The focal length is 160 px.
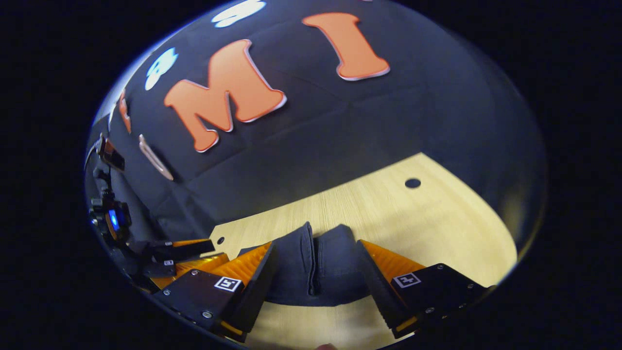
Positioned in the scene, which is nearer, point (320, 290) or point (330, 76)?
point (320, 290)

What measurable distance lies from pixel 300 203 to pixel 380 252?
1.647 ft

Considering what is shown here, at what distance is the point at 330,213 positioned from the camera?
481mm

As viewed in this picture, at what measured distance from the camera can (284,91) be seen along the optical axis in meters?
0.342

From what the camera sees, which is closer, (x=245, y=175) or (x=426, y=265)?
(x=426, y=265)

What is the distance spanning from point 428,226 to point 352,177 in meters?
0.338

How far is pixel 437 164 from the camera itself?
0.432 metres

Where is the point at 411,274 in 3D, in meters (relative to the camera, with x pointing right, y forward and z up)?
(0.063, 0.065, -0.068)

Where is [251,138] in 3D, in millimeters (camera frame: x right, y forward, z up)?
(-181, 432, 138)

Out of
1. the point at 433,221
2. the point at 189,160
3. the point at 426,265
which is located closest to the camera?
the point at 426,265

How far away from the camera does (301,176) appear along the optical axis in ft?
1.776

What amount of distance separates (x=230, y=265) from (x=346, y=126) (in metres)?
0.441

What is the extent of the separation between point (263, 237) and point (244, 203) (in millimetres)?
202

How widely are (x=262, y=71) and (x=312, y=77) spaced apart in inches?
5.21

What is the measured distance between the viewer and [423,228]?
278mm

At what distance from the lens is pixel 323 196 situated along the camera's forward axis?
0.574 metres

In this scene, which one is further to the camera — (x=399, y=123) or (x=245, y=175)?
(x=245, y=175)

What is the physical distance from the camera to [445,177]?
37.2 cm

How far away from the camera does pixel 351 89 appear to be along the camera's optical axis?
1.123 ft

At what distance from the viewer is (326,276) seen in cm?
26.1

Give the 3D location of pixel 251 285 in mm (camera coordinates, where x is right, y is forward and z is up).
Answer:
(-38, 71, -77)

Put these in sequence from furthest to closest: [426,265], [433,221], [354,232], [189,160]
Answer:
[189,160]
[354,232]
[433,221]
[426,265]

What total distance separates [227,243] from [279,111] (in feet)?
2.099
